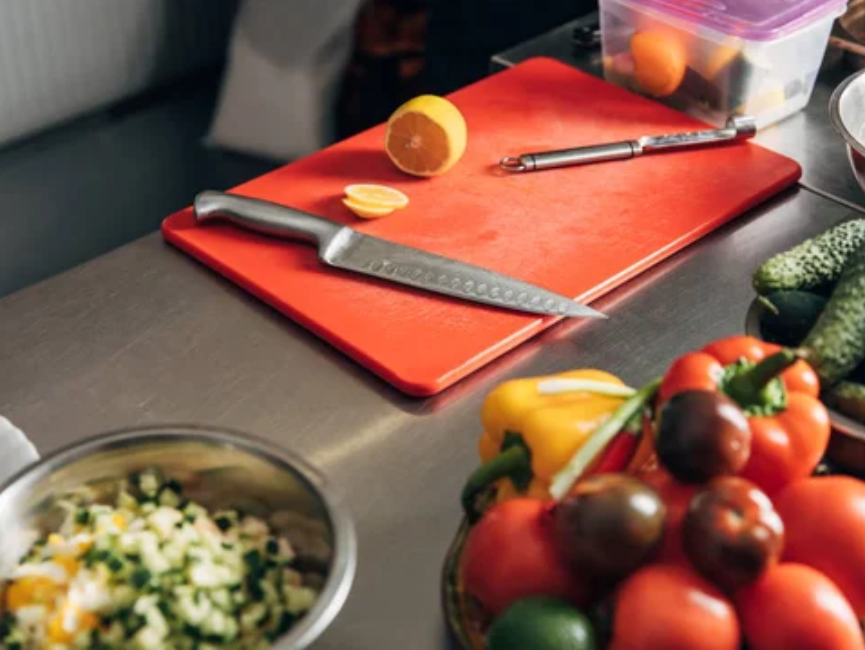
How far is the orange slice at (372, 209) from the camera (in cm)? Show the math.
Opposite edges: (342, 201), (395, 210)
Physical size ≈ 5.2 cm
Apparent size = sqrt((395 - 342)^2 + (210 - 201)^2) = 54 px
Focal length ≈ 1180 px
Depth = focal length * physical size / apparent size = 1180 * 5.2 / 54 = 113.6 cm
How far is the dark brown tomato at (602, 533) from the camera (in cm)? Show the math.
Opposite edges: (553, 525), (665, 525)
Physical size ≈ 5.7 cm
Apparent size = 665 - 553 = 112 px
Depth = focal length * physical size / apparent size = 1180 * 5.7 / 112 = 60.1 cm
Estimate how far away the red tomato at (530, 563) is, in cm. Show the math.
Opposite edges: (462, 585), (583, 585)
Physical size ≈ 6.5 cm
Apparent size = 583 - 462 = 121 px
Depth = focal length * physical size / apparent size = 1180 * 6.5 / 121 = 63.4 cm
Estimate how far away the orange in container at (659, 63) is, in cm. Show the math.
Opposite edges: (658, 28), (658, 97)
Physical size ≈ 7.8 cm
Apparent size = 97 - 28 = 69 px
Depth = focal length * physical size / apparent size = 1180 * 7.8 / 69 = 133.4 cm
